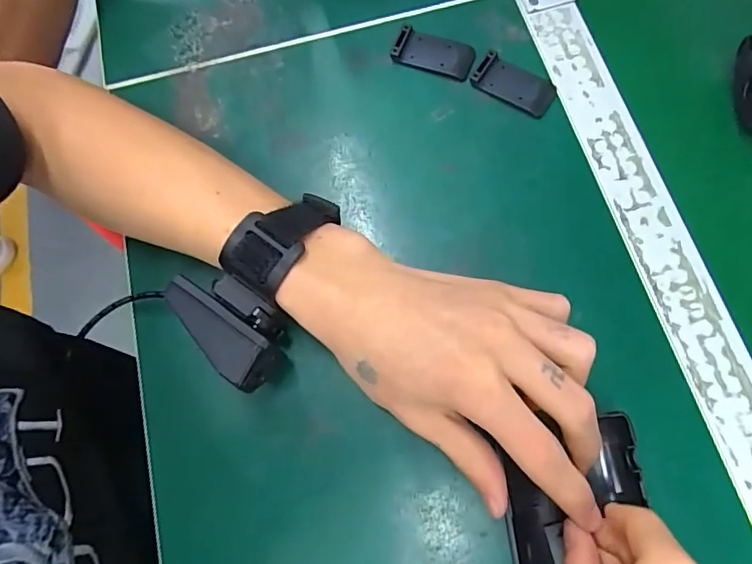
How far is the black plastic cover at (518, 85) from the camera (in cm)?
33.6
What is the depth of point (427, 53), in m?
0.34
